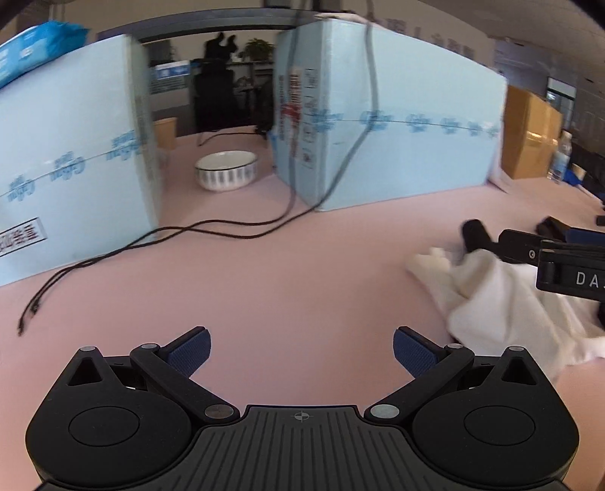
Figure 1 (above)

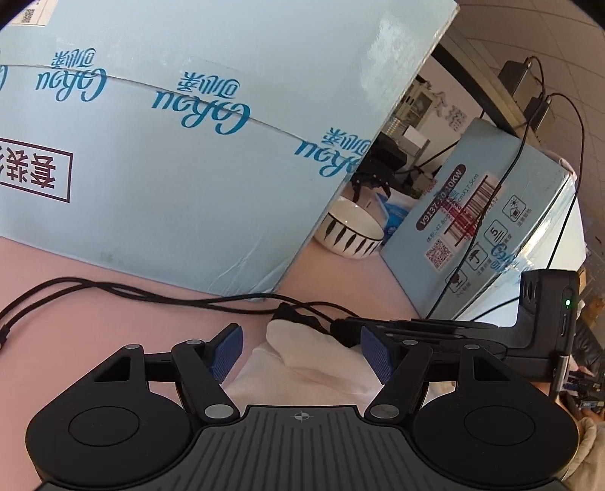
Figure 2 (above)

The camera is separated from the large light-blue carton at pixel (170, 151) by 14.1 centimeters.
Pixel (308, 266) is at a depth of 32.3 centimeters.
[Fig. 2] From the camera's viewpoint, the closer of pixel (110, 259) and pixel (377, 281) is pixel (110, 259).
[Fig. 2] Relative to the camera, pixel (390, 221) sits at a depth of 46.3 centimeters.
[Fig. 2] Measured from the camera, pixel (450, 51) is 18.6 centimeters away.
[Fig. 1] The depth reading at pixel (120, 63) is 19.9 centimeters.
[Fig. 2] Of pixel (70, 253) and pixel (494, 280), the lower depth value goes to pixel (70, 253).
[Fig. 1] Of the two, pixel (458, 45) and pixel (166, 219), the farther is pixel (458, 45).
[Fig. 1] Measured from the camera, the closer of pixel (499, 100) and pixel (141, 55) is pixel (141, 55).
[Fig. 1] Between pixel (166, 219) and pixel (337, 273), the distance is 27.3 centimeters.
